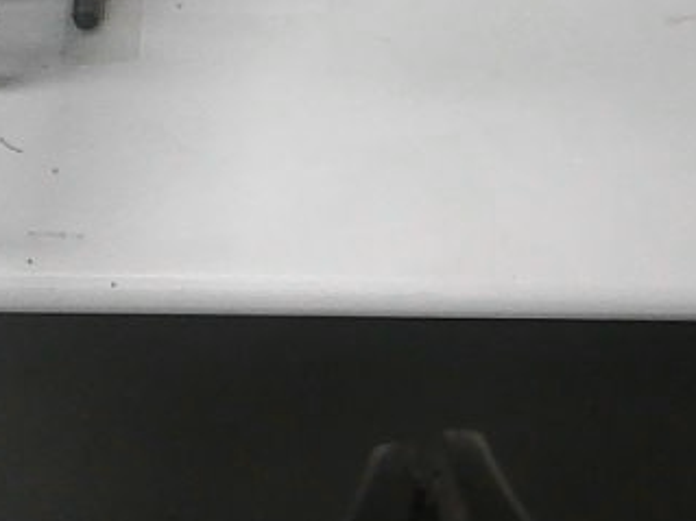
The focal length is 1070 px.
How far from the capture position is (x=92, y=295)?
39.9cm

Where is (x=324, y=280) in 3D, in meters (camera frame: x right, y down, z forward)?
(-0.009, 0.007, 0.398)

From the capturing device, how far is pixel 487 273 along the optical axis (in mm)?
397

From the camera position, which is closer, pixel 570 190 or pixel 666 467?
pixel 570 190

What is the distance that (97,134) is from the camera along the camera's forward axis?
422 millimetres

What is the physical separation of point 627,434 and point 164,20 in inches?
32.26

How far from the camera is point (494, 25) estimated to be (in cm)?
43.7

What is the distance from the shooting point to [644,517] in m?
1.09

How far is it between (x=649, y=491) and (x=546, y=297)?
775 millimetres

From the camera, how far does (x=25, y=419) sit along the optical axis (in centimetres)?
114.2

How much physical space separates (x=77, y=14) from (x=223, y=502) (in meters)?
0.75

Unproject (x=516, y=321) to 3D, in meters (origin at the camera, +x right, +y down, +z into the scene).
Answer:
(0.067, 0.024, 0.424)

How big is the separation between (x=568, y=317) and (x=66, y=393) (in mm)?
845

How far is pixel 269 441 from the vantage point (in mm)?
1125

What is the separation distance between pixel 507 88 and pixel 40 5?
0.630ft

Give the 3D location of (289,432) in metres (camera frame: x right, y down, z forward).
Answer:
(-0.060, 0.179, 1.127)

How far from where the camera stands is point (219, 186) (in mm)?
412

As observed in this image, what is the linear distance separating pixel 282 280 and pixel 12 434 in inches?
32.38

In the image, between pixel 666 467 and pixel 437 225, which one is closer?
pixel 437 225

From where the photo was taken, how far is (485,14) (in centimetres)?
43.9
